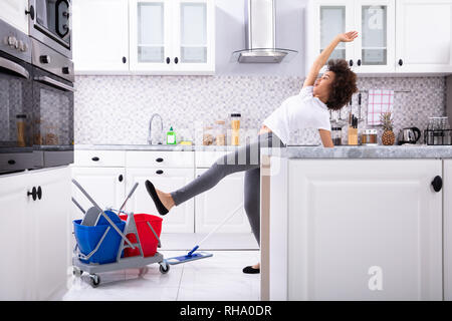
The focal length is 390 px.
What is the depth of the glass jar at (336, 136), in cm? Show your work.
Opposite edges: (336, 126), (336, 145)
Actual size ~ 19.5 cm
Size in the image = 145 - 126 = 19 px
Distance = focal length * actual size / size in the image = 390 * 19.5 / 19 = 400.3 cm
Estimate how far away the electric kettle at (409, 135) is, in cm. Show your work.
Opposite edges: (398, 135), (421, 135)
Actual size ~ 23.4 cm
Size in the image = 421 - 398 = 23 px
Distance = focal length * actual size / size in the image = 390 * 23.4 / 23 = 396.8 cm
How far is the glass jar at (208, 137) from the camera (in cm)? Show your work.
Opposite edges: (208, 125), (207, 145)
Actual size ~ 19.8 cm
Size in the image = sqrt((208 - 207)**2 + (145 - 125)**2) = 20 px
Distance = focal length * actual size / size in the image = 390 * 19.8 / 20 = 386.1 cm
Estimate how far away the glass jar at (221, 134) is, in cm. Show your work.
Opposite edges: (220, 120), (220, 145)
Actual size ~ 26.0 cm
Size in the image = 145 - 120 = 25 px
Distance = focal length * actual size / size in the image = 390 * 26.0 / 25 = 405.6 cm
